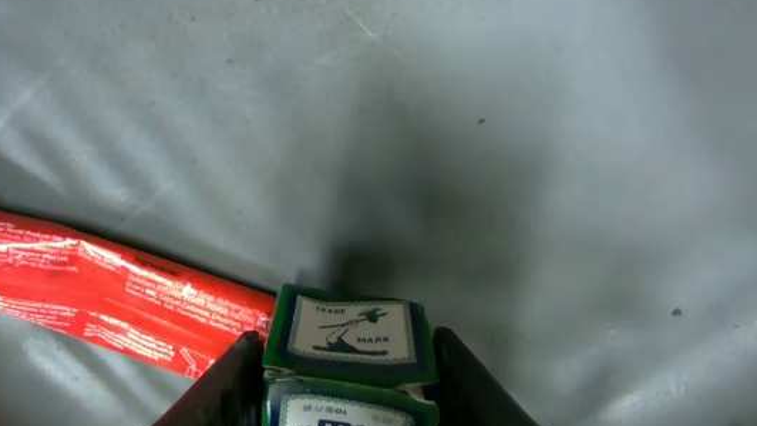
Q1. Where is the green packet at x=353, y=339 vertically relative to where my hand is pointing, in the wrist camera image? A rough figure will do.
A1. 1 cm up

Q2. How far is the green packet at x=353, y=339 from where the picture was taken?
a. 8 cm
b. 4 cm
c. 16 cm
A2. a

